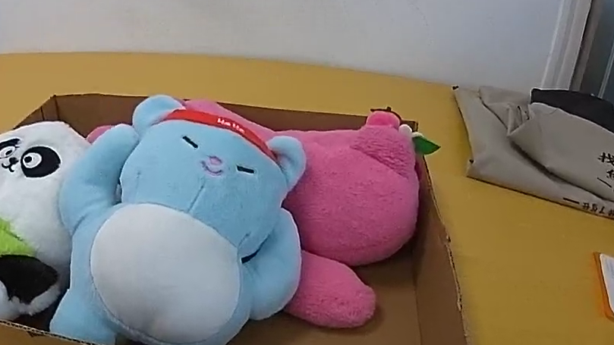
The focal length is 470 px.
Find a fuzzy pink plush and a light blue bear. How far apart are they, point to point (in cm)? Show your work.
Fuzzy pink plush: pixel (354, 203), depth ≈ 35.9 cm
Light blue bear: pixel (186, 248), depth ≈ 26.6 cm
Gap across the image ≈ 11.9 cm
Depth gap = 35.9 - 26.6 = 9.3 cm
Total distance = √(gap across the image² + depth gap²) = √(11.9² + 9.3²) = 15.1 cm
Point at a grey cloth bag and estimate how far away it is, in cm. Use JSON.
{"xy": [536, 148], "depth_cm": 56.5}
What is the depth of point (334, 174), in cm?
36.1
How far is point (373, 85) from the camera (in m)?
0.828
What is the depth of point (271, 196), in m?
0.314
